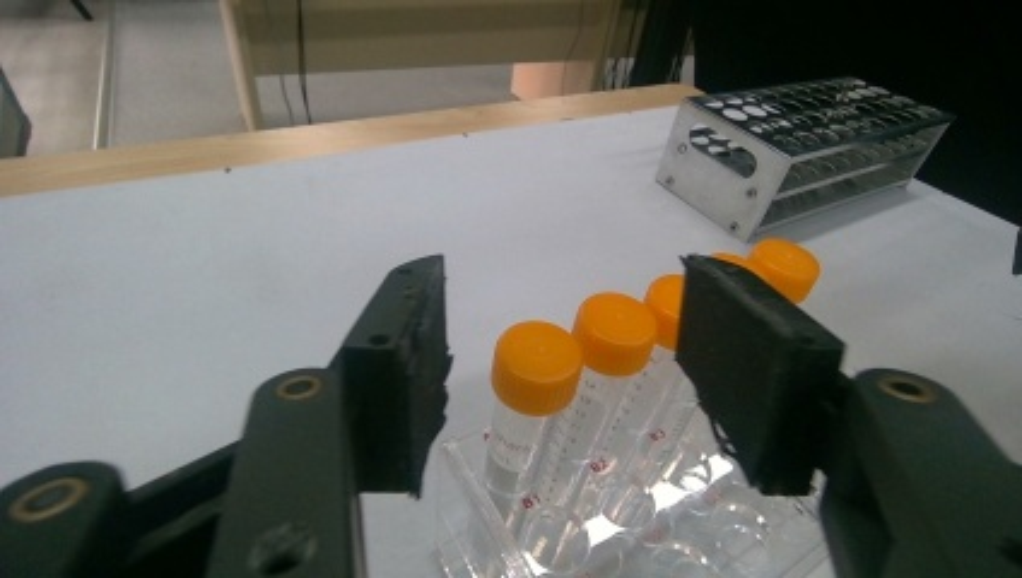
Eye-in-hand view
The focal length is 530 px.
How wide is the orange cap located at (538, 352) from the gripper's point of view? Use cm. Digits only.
1.9
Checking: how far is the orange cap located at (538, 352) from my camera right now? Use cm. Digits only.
12.1
